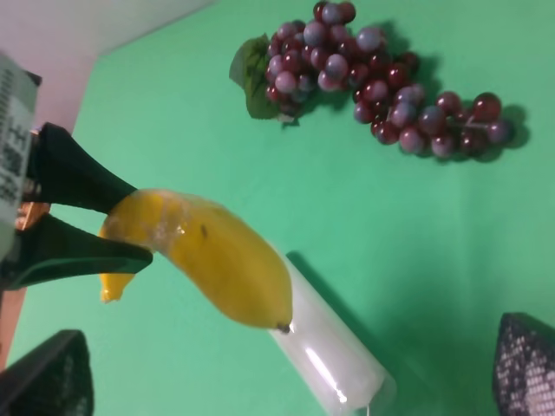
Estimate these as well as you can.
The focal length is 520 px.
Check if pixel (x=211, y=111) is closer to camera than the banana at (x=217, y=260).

no

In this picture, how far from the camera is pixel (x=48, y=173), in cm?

That's 26.2 centimeters.

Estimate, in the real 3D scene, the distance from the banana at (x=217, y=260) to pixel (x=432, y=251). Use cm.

About 20.1 centimeters, straight-line.

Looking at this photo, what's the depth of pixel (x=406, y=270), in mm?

Depth: 369 millimeters.

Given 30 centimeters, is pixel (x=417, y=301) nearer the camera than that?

no

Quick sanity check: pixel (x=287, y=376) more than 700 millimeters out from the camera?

no

